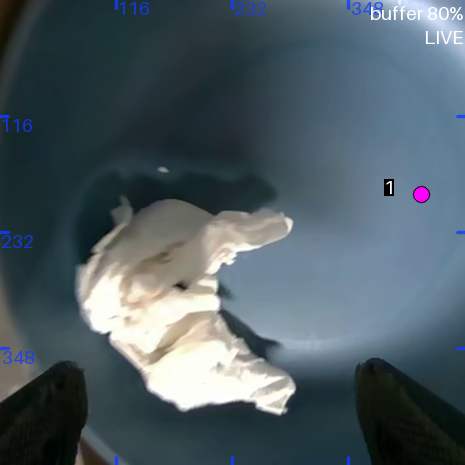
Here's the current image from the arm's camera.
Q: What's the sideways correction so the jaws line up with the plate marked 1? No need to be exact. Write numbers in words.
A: eighty-one millimetres right
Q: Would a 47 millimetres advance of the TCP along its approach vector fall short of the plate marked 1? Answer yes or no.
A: yes
